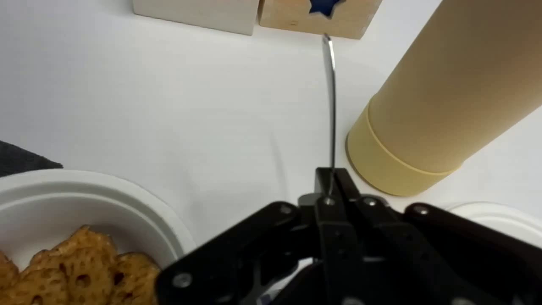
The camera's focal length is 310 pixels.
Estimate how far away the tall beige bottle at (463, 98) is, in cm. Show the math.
Actual size ≈ 8.6 cm
Opposite edges: (404, 55), (506, 130)
Size in pixels = √((506 − 404)² + (130 − 55)²) = 127 px
Depth = focal length × actual size / size in pixels = 310 × 8.6 / 127 = 21.0 cm
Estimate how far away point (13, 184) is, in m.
0.154
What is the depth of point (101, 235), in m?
0.170
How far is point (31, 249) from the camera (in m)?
0.174
